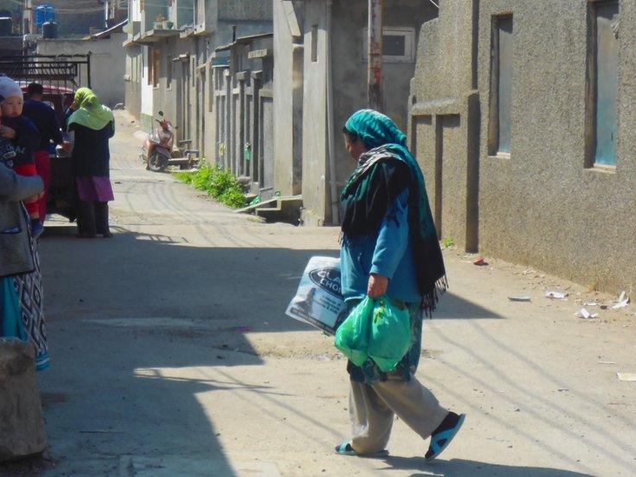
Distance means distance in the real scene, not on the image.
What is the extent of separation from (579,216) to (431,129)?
431cm

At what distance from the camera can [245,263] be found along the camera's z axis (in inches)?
488

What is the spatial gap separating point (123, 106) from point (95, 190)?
146 feet

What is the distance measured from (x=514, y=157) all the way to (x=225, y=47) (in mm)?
17758

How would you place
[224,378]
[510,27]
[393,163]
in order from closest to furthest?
[393,163] → [224,378] → [510,27]

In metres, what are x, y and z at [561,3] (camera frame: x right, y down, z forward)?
(2.34, -2.25, 11.21)

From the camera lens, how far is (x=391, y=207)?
5.23 meters

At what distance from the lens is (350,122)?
17.8ft

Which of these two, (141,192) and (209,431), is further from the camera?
(141,192)

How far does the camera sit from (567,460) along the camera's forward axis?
5.61m

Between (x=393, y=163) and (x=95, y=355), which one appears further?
(x=95, y=355)

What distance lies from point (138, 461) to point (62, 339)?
125 inches

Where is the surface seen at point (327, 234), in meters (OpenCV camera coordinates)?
(0.14, -0.06, 16.16)

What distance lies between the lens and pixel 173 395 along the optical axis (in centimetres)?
669

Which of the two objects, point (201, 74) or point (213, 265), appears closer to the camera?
point (213, 265)

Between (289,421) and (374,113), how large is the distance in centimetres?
181

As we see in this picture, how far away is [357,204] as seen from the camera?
5.30 meters

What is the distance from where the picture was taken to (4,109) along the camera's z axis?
6.11 metres

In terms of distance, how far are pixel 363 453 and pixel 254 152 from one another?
840 inches

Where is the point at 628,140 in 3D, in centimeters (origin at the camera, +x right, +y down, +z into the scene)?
(265, -84, 996)

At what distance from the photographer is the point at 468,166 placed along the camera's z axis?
1367 centimetres

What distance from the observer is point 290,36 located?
21.1 m

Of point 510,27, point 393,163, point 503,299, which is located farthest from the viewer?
point 510,27
